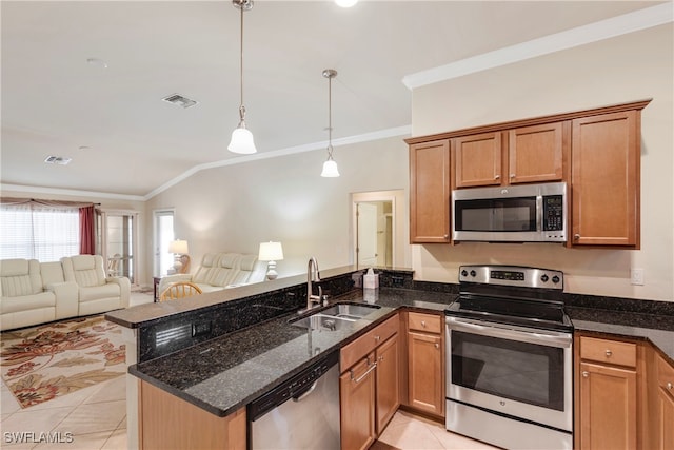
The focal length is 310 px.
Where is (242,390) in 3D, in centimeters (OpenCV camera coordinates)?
(-36, 62, 117)

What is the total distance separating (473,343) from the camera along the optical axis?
6.98ft

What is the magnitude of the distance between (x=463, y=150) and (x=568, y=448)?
209cm

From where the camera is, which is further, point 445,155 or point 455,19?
point 445,155

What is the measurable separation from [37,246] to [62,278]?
217 centimetres

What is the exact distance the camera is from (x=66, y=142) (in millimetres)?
4852

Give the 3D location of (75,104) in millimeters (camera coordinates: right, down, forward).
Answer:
(-3012, -1382, 3553)

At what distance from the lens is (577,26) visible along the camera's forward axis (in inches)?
88.0

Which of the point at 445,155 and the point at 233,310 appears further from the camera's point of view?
the point at 445,155

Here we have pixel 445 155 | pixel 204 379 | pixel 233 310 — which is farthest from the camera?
pixel 445 155

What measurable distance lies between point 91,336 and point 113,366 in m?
1.35

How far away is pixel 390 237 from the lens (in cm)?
607

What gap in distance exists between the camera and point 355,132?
454cm

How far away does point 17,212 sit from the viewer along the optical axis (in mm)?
6344

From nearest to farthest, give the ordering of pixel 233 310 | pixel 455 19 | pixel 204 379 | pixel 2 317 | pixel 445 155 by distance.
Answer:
pixel 204 379
pixel 233 310
pixel 455 19
pixel 445 155
pixel 2 317

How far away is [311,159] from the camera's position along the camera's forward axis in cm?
521

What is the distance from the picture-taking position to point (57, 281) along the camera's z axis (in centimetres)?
524

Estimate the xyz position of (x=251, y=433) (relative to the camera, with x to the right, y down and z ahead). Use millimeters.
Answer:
(-322, 781, 1156)

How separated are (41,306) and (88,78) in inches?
149

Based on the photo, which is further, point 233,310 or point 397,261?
point 397,261

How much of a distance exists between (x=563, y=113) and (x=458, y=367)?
6.34ft

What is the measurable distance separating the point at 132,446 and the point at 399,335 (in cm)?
175

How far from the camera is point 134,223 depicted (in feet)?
26.7
